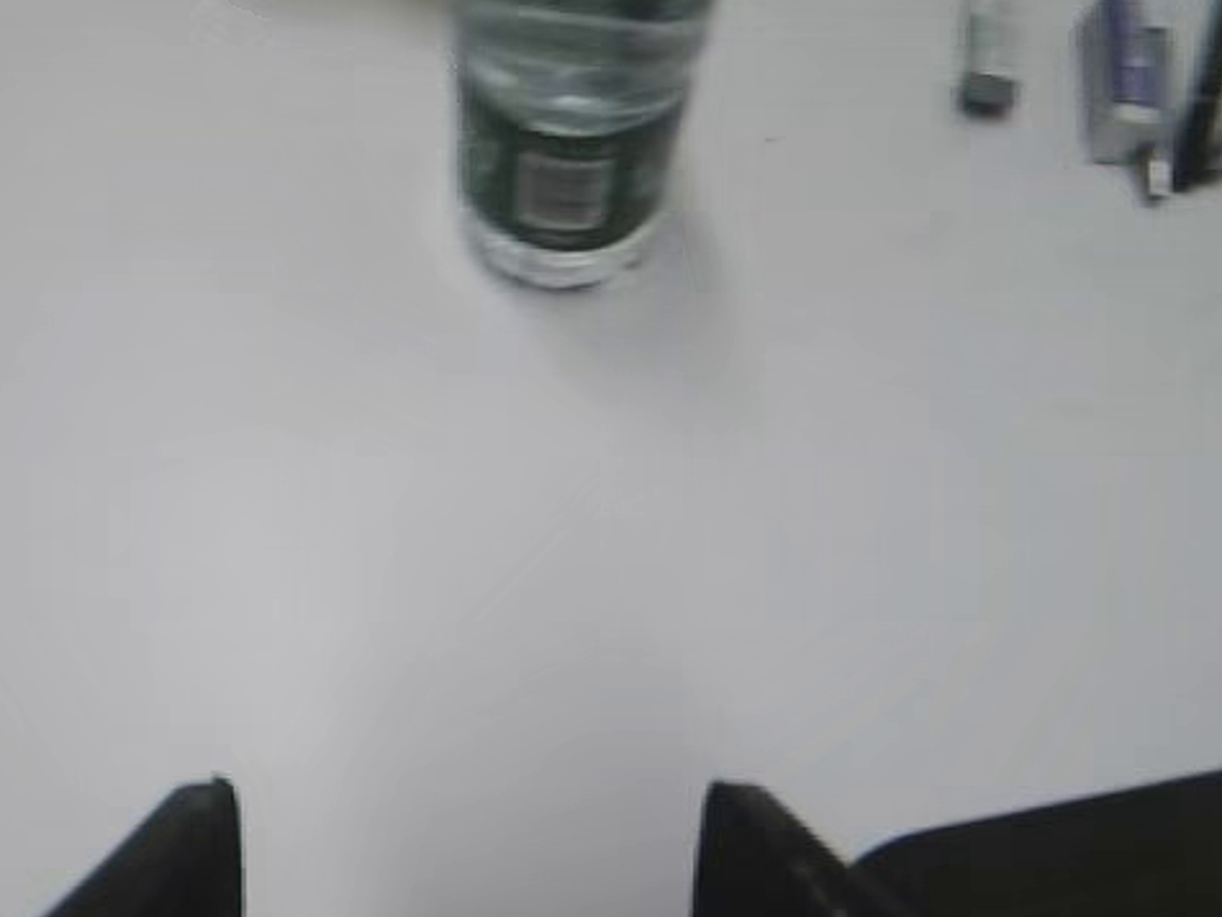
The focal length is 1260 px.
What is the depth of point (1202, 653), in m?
0.324
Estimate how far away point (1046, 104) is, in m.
0.377
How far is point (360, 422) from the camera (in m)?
0.347
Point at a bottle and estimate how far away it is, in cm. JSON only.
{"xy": [576, 55], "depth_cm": 26.0}
